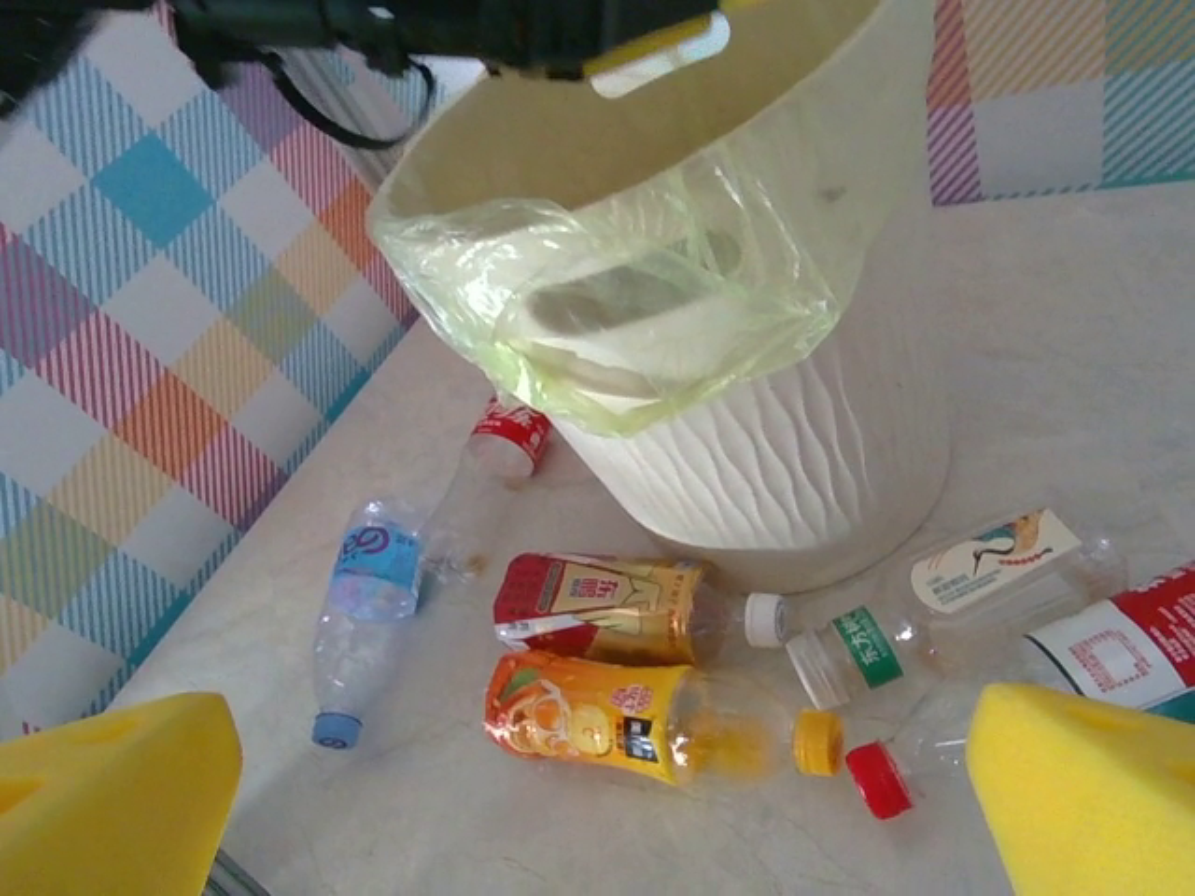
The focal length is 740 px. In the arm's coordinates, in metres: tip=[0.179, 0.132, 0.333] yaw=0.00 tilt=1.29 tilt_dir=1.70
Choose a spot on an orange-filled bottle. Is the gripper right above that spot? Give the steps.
Orange-filled bottle: pixel (617, 717)
Where the gripper would land: below the image
Offset right in the image: about -0.109 m
Offset up in the image: about 0.141 m
Image right, in the arm's axes = (cos(yaw), sin(yaw)) = (cos(0.00), sin(0.00)) = (1.000, 0.000)
Image up, in the arm's axes = (-sin(yaw), cos(yaw)) = (0.000, 1.000)
Move = offset right * image right + offset up * image up = -0.109 * (1.000, 0.000) + 0.141 * (0.000, 1.000) = (-0.109, 0.141) m
Target = tip + move = (0.179, 0.132) + (-0.109, 0.141) = (0.070, 0.273) m
Distance to move = sqrt((-0.109)^2 + 0.141^2) = 0.178 m
Lined up (within 0.02 m)? 0.178 >= 0.02, so no
